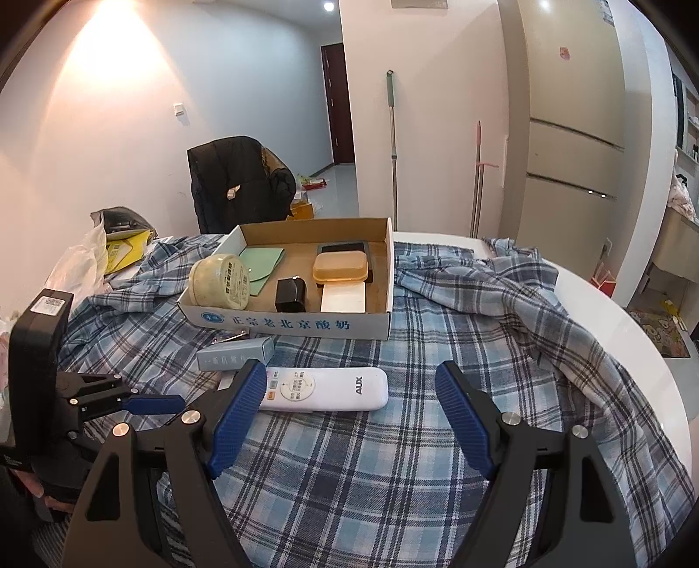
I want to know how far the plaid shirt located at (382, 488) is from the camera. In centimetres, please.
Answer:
Roughly 14.7 cm from the viewpoint.
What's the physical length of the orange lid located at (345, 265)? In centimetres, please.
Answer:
Somewhere around 6.0 cm.
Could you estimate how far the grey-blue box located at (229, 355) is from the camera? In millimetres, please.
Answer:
207 mm, roughly.
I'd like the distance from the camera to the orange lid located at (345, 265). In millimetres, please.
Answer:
Depth: 292 mm.
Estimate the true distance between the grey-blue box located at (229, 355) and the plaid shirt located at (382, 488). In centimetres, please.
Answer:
Roughly 15.9 cm in a straight line.
